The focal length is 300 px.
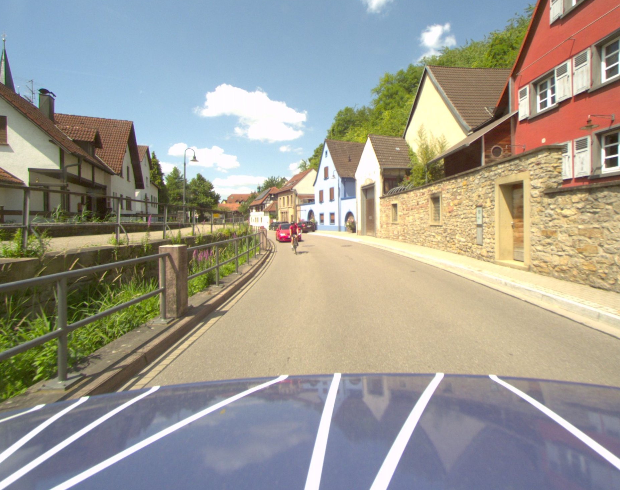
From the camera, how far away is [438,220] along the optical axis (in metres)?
12.9

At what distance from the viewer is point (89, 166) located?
59.5ft

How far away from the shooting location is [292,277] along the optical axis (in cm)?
926

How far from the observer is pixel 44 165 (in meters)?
15.5

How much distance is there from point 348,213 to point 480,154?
76.0 feet

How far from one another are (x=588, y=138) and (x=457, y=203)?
401cm

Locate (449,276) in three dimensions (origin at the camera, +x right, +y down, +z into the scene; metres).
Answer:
(3.93, 0.87, 8.17)

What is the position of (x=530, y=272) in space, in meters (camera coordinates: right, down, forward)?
(5.24, 0.65, 6.76)

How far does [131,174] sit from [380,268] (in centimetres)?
2821

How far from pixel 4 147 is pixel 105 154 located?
8775 millimetres

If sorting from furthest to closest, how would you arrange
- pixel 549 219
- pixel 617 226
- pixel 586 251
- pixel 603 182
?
pixel 603 182 → pixel 549 219 → pixel 586 251 → pixel 617 226

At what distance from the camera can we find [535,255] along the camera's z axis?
656 cm

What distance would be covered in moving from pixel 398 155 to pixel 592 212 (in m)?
18.0

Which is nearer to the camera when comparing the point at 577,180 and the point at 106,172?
the point at 577,180

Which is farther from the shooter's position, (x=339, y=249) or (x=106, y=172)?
(x=106, y=172)

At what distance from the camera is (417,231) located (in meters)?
14.9

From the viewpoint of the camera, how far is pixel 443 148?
1445 centimetres

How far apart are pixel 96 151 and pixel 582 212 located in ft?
92.4

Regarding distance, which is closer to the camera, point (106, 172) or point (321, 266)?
point (321, 266)

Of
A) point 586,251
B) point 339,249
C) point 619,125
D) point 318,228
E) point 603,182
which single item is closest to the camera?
point 586,251

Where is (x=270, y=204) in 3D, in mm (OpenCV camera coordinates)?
(-8636, -9207, 69253)

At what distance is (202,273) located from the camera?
7.22m

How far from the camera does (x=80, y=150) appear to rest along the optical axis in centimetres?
1896
